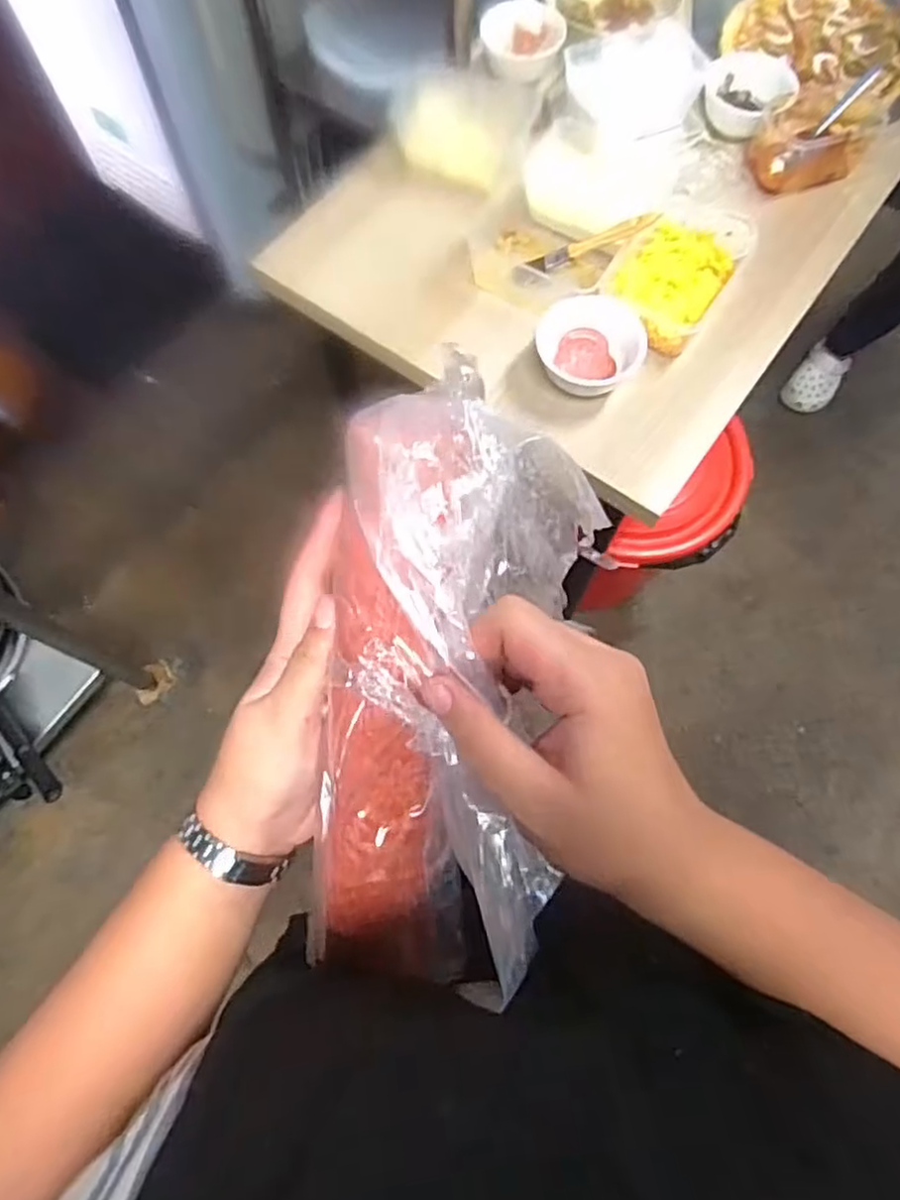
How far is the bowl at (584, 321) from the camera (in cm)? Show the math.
Edge pixels: (534, 346), (648, 346)
Real span ≈ 12.8 cm
Span in pixels = 648 - 534 = 114 px
Focal length ≈ 670 px
Depth = focal length * real span / span in pixels = 670 * 12.8 / 114 = 75.2 cm
